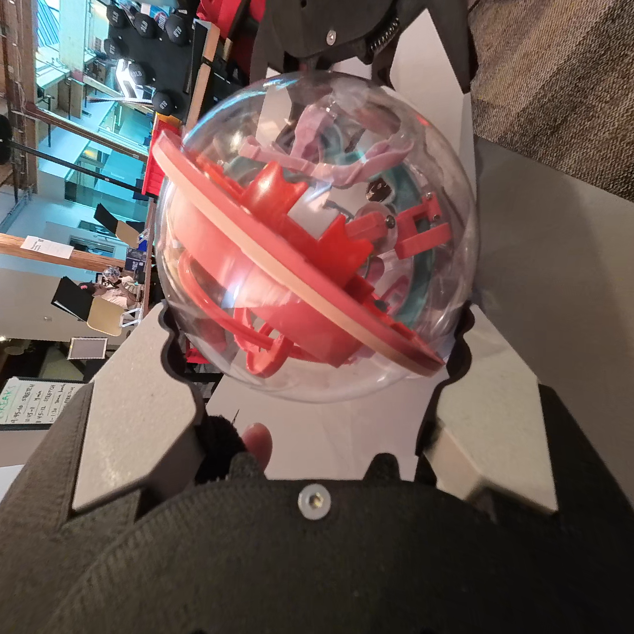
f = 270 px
Is the maze ball at (315,236) or is the whiteboard at (31,401) the farther one from the camera?

whiteboard

Where along the depth axis is point (500,386), counting from the camera? I need it in meters.

0.077

How much extra depth does point (518,305) have over point (457,13)? I need it in meters.

0.038

